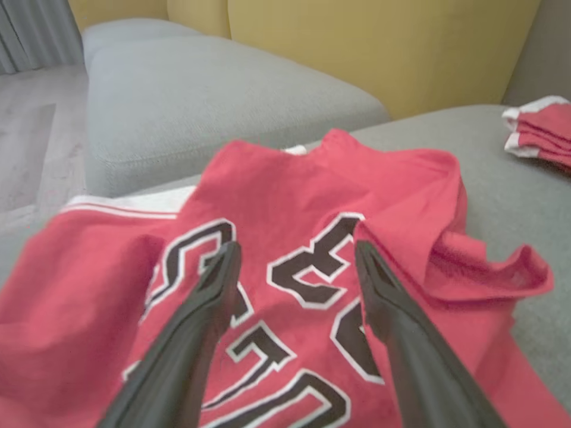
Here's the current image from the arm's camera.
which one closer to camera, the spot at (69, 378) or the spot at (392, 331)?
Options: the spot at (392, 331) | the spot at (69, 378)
the spot at (392, 331)
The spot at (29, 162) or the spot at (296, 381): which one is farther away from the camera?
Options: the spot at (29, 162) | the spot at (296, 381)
the spot at (29, 162)
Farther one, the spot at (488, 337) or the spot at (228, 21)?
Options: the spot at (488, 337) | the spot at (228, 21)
the spot at (228, 21)
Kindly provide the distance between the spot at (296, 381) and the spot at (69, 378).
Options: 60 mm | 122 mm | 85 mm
85 mm
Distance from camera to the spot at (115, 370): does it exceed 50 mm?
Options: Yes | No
Yes
